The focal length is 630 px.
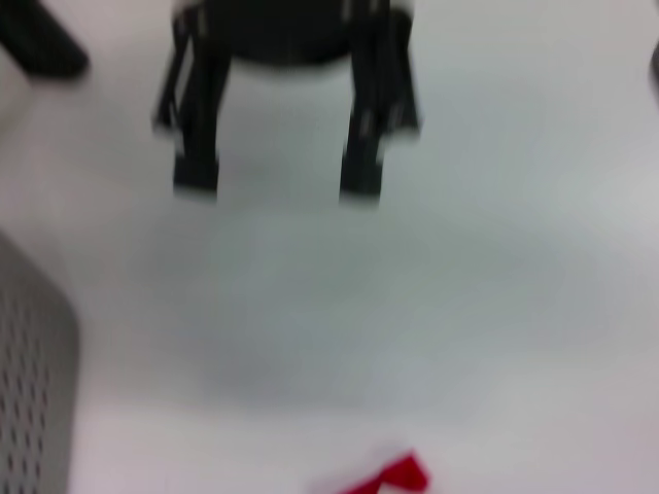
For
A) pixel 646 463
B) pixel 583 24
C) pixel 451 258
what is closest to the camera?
pixel 646 463

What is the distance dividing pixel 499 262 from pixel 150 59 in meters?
0.244

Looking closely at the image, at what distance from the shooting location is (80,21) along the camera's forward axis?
0.411 metres

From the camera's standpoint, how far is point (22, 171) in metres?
0.358

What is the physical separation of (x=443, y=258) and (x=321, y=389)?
0.087 metres

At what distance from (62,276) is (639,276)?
0.927 ft

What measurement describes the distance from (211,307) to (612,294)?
0.189m

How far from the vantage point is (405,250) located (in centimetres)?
31.3

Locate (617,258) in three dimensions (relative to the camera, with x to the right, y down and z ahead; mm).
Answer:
(140, 4, 300)

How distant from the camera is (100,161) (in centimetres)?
35.7

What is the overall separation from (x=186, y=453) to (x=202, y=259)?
0.312ft

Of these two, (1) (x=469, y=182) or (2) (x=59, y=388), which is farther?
(1) (x=469, y=182)

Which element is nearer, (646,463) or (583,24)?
(646,463)

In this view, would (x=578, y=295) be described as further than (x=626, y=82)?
No

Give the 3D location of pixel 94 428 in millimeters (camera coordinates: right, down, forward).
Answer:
(-103, 80, 287)

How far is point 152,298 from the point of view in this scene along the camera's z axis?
314 millimetres

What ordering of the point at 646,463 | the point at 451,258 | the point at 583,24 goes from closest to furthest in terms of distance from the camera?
the point at 646,463 < the point at 451,258 < the point at 583,24

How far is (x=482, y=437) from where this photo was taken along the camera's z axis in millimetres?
270

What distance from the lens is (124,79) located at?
1.260ft

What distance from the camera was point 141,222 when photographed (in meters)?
0.335

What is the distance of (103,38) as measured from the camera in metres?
0.402

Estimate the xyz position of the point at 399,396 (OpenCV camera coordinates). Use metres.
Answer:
(0.034, 0.065, 0.281)

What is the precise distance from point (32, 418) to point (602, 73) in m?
0.331
